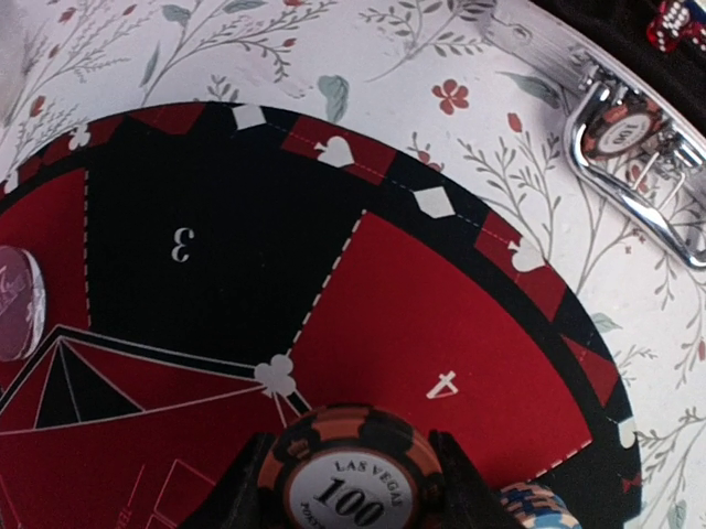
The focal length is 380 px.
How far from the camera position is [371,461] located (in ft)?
0.21

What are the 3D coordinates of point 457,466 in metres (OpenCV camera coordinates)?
(0.024, 0.046, 0.072)

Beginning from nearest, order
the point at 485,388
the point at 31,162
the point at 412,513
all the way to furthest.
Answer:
the point at 412,513 < the point at 485,388 < the point at 31,162

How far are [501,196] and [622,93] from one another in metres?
0.07

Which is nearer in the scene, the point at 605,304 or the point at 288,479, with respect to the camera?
the point at 288,479

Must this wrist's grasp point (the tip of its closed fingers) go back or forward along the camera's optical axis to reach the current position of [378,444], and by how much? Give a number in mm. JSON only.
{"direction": "back", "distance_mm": 29}

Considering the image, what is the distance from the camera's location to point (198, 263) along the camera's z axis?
0.457 ft

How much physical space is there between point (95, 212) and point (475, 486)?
0.581ft

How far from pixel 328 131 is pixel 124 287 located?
107 mm

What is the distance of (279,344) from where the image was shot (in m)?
0.13

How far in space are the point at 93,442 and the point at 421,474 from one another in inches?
6.15

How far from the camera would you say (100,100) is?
0.505 feet

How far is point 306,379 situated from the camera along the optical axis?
0.434 ft

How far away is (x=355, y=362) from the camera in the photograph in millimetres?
132

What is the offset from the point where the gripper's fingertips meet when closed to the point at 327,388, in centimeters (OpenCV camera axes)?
(-0.9, -0.5, 3.8)

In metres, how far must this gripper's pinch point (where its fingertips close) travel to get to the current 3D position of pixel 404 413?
0.04

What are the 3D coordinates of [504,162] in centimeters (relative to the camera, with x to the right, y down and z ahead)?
(6.2, -3.9, 14.0)

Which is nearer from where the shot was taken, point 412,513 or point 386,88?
point 412,513

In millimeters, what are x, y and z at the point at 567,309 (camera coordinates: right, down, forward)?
(85, 19, 130)

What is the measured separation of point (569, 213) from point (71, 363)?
0.755 ft

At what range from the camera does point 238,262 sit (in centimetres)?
13.8

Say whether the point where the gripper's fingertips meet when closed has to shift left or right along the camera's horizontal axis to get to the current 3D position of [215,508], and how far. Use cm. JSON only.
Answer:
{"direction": "left", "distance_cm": 2.6}

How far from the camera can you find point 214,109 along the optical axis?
0.15 m

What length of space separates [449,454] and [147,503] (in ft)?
0.47

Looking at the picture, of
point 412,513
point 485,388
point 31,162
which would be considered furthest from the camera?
point 31,162

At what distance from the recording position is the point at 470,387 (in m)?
0.13
